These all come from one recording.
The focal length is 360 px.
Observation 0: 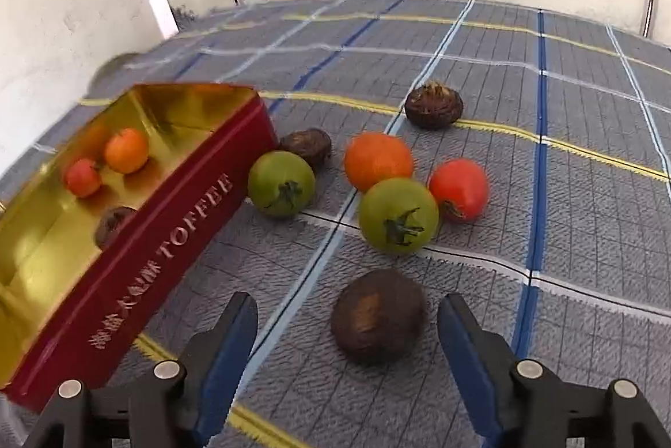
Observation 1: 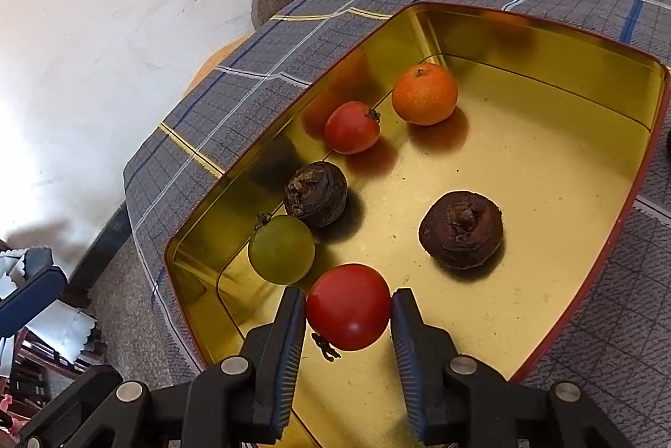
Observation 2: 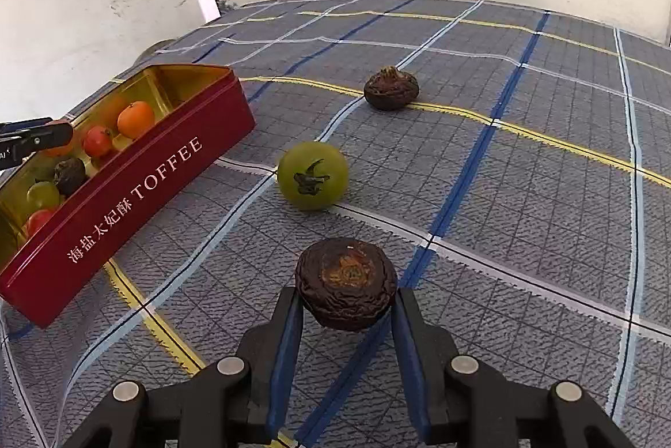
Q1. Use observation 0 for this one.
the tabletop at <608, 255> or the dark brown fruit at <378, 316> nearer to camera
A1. the dark brown fruit

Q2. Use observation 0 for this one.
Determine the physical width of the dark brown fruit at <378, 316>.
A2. roughly 3.6 cm

